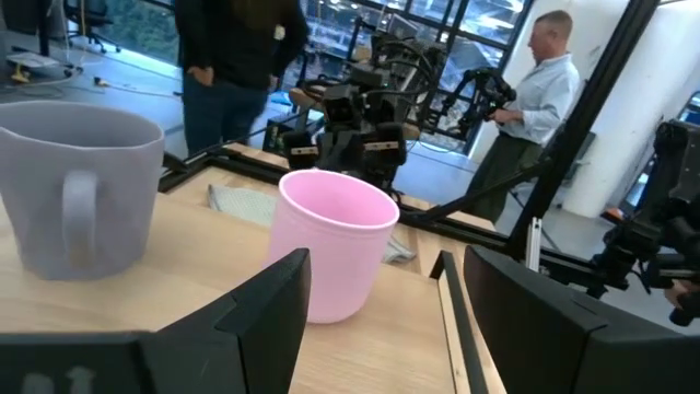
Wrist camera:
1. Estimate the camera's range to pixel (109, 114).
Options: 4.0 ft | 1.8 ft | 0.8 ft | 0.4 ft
0.8 ft
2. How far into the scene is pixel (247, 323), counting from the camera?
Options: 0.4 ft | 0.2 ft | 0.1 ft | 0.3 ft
0.2 ft
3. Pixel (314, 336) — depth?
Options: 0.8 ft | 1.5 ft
0.8 ft
